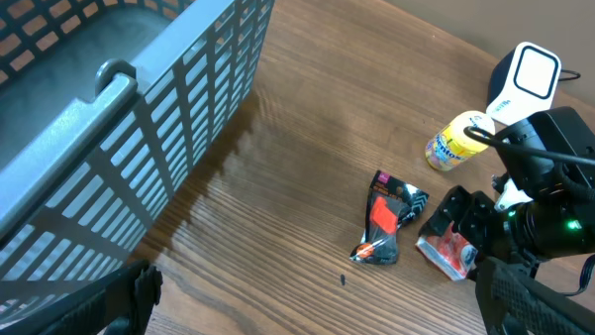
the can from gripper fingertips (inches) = 16
